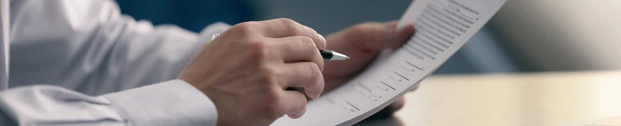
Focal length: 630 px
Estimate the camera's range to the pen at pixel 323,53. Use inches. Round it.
24 inches.
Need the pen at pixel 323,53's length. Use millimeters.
I'd say 133 millimeters.
